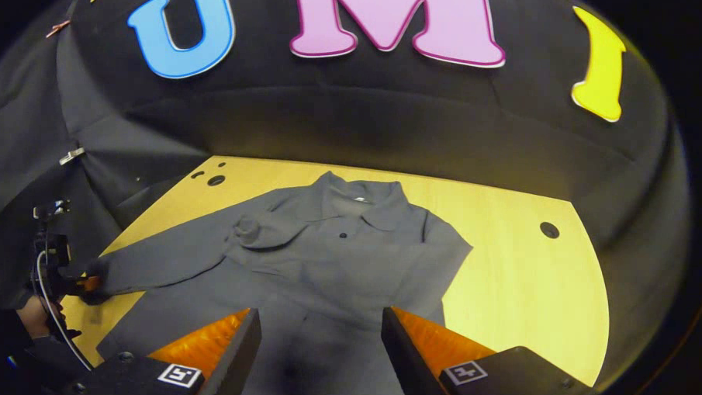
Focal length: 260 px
From the viewpoint of this photo, the shirt at pixel x=330, y=264 is 388 millimetres away.
Looking through the camera, the spot at x=471, y=180 is about 563 millimetres away.
Looking at the spot at x=358, y=86 and the spot at x=212, y=164, the camera sits closer to the spot at x=358, y=86.
